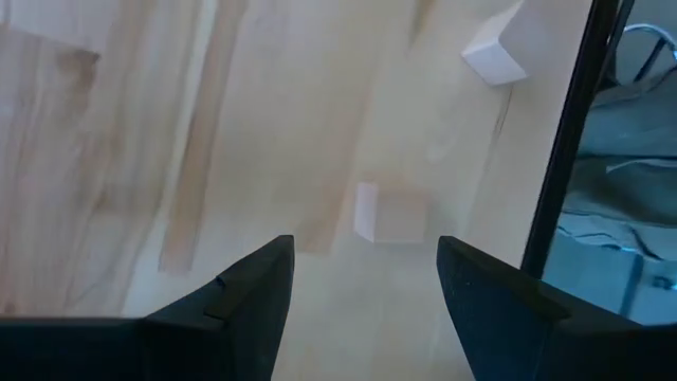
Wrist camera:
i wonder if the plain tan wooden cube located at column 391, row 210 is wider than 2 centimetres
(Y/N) Y.
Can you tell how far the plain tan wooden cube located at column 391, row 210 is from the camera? Approx. 21.0 centimetres.
